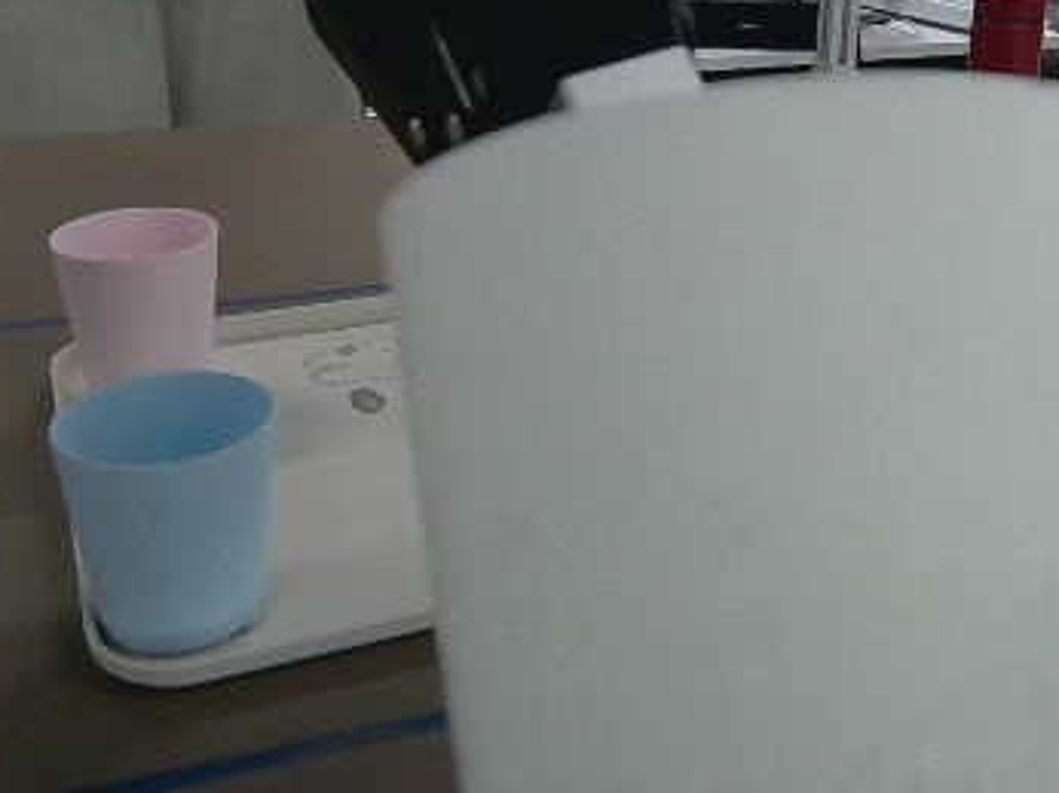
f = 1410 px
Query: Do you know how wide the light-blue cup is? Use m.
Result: 0.065 m
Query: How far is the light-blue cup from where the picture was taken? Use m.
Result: 0.528 m
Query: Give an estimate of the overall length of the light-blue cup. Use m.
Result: 0.099 m
